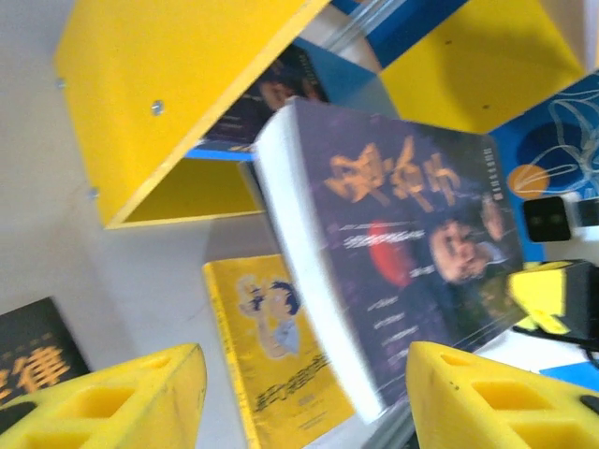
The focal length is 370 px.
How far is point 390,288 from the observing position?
0.185m

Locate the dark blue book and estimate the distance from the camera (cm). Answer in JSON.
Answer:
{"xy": [402, 243], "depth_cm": 20.3}

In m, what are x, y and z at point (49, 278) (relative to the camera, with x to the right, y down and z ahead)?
(-0.204, 0.044, 0.296)

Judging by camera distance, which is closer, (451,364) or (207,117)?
(451,364)

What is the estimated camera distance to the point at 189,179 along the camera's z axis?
43.1 cm

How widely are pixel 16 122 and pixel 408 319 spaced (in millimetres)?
372

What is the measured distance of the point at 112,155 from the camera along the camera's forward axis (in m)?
0.319

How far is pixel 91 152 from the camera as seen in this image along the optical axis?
13.58 inches

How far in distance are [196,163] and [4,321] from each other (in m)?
0.255

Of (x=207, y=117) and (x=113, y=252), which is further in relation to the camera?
(x=113, y=252)

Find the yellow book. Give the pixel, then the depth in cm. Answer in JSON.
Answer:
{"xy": [282, 355], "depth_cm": 40.6}

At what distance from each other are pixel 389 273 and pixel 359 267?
2.1 cm

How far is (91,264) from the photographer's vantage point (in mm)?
323

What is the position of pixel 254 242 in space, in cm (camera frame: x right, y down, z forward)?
(-5.9, 2.4, 47.5)

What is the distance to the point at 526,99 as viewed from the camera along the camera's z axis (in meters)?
0.547

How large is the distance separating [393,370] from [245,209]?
0.342 meters

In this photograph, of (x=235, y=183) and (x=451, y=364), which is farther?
(x=235, y=183)

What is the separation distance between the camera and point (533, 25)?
528 mm

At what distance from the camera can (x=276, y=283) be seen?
1.460ft
